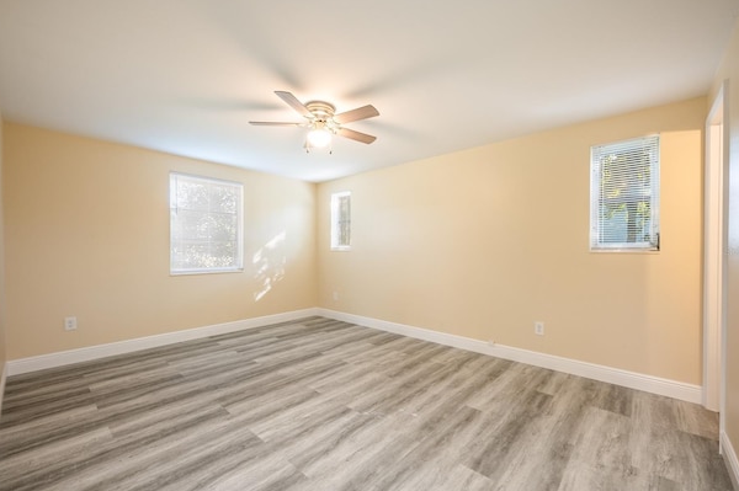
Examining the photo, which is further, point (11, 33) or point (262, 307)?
point (262, 307)

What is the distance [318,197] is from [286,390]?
3.76 metres

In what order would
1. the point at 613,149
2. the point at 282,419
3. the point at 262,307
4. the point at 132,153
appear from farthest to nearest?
the point at 262,307 → the point at 132,153 → the point at 613,149 → the point at 282,419

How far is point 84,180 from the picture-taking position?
3.45 meters

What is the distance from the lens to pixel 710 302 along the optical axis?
88.6 inches

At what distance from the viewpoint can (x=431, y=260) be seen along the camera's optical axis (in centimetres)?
413

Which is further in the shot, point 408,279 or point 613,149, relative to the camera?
point 408,279

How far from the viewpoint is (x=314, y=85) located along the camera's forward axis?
229cm

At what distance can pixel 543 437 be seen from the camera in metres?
1.96

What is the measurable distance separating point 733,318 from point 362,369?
2.68 metres

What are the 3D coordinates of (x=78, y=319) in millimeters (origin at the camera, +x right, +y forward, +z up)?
(-3172, 3378, -811)

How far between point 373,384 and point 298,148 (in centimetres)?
277

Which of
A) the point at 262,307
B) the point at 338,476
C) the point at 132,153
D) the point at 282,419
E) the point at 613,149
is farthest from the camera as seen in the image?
the point at 262,307

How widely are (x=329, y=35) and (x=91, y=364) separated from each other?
397cm

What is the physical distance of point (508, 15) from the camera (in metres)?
1.61

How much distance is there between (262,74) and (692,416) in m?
3.97

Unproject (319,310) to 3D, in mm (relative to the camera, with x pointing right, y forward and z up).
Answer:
(-916, 5683, -1222)

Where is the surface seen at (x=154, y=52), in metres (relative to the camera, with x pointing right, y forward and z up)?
(-1.33, 1.95, 1.20)

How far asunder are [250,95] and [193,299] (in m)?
3.02

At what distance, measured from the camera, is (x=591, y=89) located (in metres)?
2.32

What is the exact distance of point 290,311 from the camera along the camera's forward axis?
5321 millimetres

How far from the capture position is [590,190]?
9.47 feet

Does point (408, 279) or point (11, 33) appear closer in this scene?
point (11, 33)
